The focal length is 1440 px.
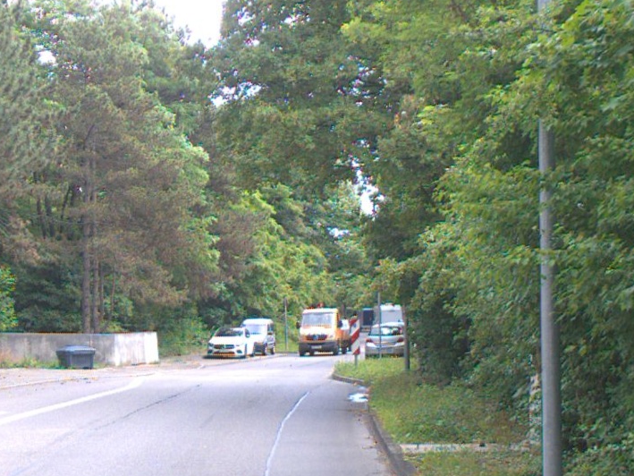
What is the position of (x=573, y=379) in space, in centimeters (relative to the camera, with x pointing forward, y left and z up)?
(1227, -213, -113)

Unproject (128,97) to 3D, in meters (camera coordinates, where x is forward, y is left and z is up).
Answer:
(54.00, 7.08, 5.02)

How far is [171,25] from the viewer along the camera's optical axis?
211ft

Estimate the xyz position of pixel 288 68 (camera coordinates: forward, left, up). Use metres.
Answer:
(24.19, 0.49, 2.68)

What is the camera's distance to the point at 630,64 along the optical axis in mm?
6782

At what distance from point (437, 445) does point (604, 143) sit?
20.5 feet

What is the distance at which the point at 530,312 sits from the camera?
1321cm

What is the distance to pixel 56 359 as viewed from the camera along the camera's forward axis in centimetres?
4530

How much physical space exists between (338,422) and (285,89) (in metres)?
6.12

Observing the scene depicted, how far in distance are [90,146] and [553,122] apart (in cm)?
4700

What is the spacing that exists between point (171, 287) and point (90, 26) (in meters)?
9.87

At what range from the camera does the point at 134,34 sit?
6457 centimetres

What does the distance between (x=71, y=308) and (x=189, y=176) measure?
7.82 metres

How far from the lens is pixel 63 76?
53.5m

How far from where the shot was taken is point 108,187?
55.5m

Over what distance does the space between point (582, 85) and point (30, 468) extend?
30.2 feet

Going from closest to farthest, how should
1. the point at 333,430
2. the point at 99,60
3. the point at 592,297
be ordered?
1. the point at 592,297
2. the point at 333,430
3. the point at 99,60

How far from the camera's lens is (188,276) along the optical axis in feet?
213

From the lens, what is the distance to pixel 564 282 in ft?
33.5

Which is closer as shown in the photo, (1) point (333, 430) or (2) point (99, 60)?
(1) point (333, 430)

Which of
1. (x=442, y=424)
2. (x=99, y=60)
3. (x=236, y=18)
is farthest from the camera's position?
(x=99, y=60)

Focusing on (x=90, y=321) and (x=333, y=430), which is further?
(x=90, y=321)

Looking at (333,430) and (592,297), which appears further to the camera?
(333,430)
